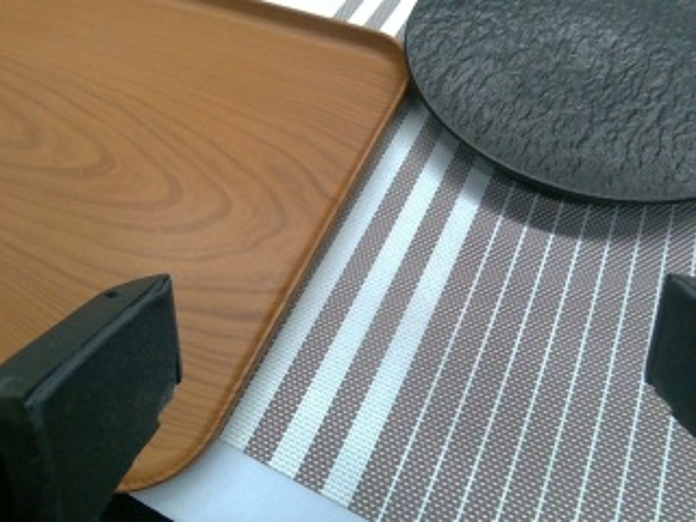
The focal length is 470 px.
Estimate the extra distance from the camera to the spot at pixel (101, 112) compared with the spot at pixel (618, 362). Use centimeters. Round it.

8cm

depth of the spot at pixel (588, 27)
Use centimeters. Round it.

28cm

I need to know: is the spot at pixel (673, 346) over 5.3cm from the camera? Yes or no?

yes

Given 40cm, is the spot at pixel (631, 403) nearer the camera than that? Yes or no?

yes

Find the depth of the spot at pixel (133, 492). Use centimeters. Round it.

18cm

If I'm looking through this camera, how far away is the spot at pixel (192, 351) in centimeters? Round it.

20cm

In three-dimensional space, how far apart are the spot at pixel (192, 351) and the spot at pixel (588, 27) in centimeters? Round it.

29cm

